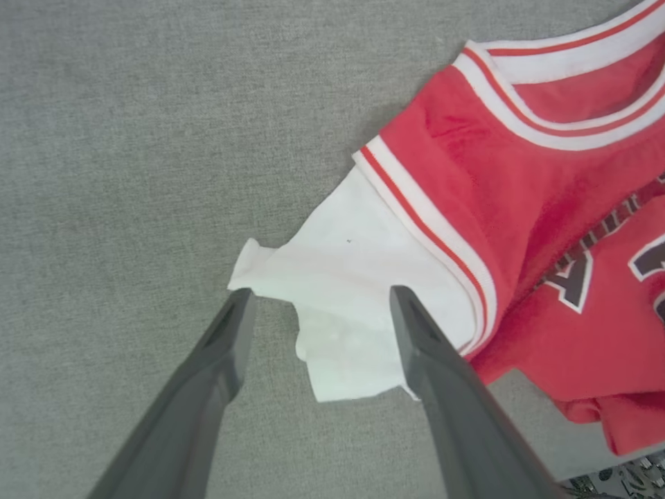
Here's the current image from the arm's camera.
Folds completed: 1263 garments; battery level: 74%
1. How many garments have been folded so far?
1263 garments
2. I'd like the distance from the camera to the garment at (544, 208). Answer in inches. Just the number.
6.5
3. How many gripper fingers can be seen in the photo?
Two gripper fingers can be seen.
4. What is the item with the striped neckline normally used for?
It is normally worn as clothing on the upper body.
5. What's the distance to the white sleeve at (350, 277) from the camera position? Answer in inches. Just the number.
6.0
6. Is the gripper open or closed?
It is open.
